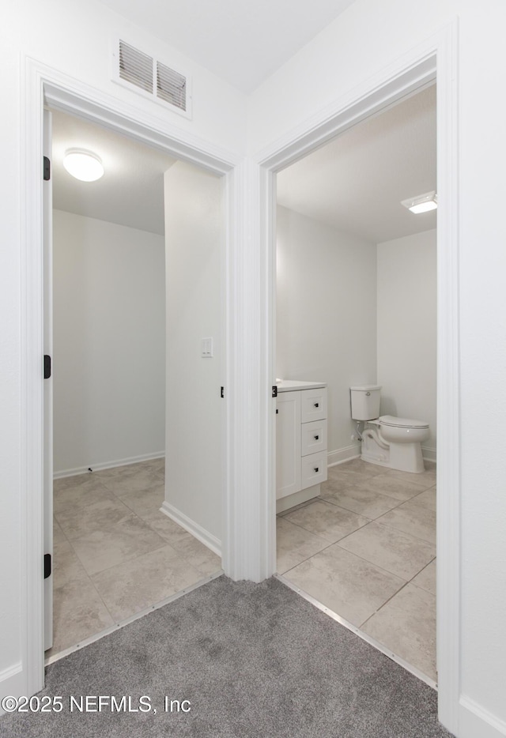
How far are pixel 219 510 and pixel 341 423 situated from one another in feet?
6.82

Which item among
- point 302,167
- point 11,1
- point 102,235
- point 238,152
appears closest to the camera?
point 11,1

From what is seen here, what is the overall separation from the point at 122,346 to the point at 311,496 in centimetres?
244

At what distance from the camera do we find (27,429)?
118 cm

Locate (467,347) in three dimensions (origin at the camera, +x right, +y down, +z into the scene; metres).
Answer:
(0.63, -0.06, 1.04)

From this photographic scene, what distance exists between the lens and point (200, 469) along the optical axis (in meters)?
2.24

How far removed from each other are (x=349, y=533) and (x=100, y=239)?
346 cm

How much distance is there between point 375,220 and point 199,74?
2402 millimetres

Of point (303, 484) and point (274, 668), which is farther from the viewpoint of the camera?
point (303, 484)

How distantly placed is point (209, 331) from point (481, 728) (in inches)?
74.5

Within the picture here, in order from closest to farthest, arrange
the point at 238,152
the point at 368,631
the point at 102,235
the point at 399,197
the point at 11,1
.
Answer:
the point at 11,1
the point at 368,631
the point at 238,152
the point at 399,197
the point at 102,235

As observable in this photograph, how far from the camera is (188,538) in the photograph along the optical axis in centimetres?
225

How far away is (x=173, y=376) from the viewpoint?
8.29ft

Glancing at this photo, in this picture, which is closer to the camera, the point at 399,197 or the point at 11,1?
the point at 11,1

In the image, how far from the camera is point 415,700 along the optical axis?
1.17 m

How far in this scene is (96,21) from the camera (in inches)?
52.1

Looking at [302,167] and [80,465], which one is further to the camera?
[80,465]

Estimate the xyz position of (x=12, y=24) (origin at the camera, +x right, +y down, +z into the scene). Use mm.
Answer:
(-767, -1100, 1134)

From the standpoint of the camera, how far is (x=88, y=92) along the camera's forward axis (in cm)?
130

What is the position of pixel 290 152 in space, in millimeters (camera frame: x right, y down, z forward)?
(172, -996, 1633)

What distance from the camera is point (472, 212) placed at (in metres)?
1.02

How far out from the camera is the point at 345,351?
153 inches

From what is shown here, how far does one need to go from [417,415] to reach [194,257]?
3.06m
